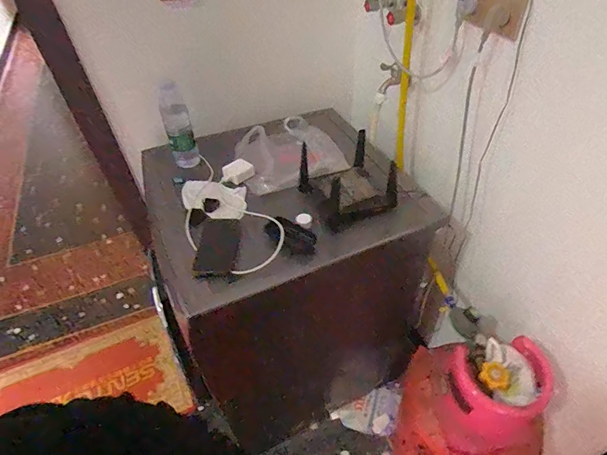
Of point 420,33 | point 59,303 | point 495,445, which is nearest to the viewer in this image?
point 495,445

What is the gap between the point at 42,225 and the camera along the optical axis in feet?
6.047

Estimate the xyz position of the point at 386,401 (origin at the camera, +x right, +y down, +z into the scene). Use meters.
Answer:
(0.280, 0.578, 1.209)

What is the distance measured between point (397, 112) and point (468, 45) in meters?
0.231

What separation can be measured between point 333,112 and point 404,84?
27.1 cm

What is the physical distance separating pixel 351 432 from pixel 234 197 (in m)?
0.858

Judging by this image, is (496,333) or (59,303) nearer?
(496,333)

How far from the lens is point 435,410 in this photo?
0.761m

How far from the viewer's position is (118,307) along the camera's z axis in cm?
151.0

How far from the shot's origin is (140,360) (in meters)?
1.349

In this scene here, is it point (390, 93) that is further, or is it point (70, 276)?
point (70, 276)

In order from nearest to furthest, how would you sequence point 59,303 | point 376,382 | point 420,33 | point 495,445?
point 495,445, point 420,33, point 376,382, point 59,303

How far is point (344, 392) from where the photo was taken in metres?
1.258

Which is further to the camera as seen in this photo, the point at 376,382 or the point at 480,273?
the point at 376,382

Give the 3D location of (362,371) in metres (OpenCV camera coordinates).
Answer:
(0.207, 0.500, 1.274)

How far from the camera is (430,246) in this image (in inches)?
35.68

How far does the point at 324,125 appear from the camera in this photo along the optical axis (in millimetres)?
1108

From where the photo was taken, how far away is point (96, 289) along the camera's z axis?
1.541 metres

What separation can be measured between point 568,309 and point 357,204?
0.520 m

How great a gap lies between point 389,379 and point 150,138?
1034 millimetres

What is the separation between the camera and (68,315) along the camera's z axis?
1.485m

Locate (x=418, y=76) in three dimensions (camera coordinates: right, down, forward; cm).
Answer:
(29.2, -38.2, 91.1)

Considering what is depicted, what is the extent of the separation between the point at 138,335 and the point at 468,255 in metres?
1.175
